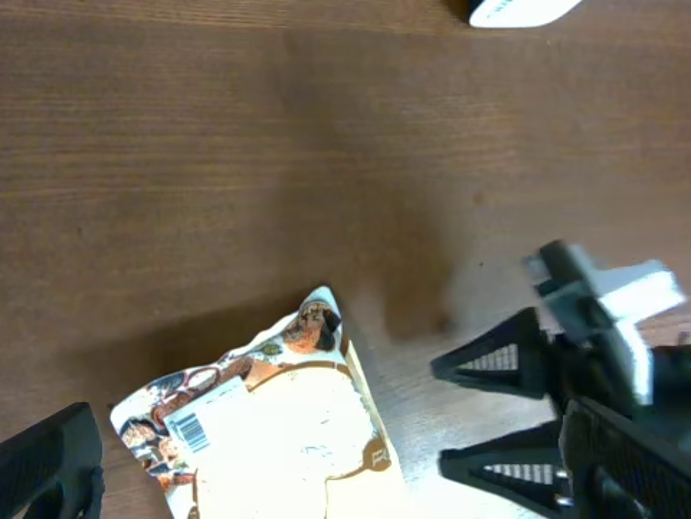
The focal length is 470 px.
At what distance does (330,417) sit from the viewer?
0.308 meters

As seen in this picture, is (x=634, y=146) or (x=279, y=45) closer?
(x=279, y=45)

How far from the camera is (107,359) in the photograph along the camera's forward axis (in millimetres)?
278

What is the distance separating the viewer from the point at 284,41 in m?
0.314

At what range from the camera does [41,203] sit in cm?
26.3

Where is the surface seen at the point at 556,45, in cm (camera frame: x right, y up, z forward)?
(18.0, 18.2, 40.0)

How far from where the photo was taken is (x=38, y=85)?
0.261 metres

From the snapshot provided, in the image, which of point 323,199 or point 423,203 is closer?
point 323,199

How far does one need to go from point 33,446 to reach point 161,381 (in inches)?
8.05

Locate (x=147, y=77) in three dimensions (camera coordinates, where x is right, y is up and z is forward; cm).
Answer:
(-12.2, 11.2, 28.3)

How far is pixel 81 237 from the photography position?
0.891 ft

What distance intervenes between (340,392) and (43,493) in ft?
0.796

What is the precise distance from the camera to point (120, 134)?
27.8cm

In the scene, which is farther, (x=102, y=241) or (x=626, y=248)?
(x=626, y=248)

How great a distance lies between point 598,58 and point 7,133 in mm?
459

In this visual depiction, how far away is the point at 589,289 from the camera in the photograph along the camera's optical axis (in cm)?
21.8

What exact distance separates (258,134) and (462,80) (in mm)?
170
